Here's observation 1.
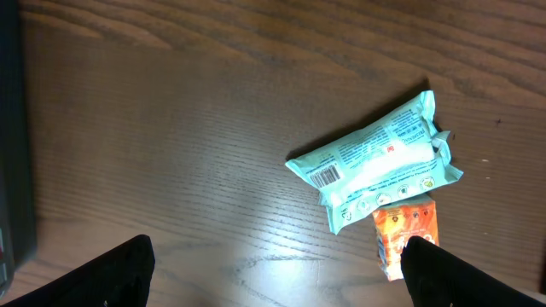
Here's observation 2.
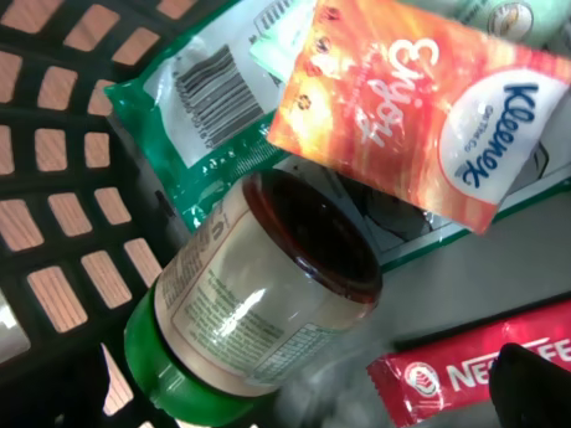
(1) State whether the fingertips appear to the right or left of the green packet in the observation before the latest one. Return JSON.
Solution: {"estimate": "left"}
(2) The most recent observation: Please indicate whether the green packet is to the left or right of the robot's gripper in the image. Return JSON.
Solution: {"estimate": "left"}
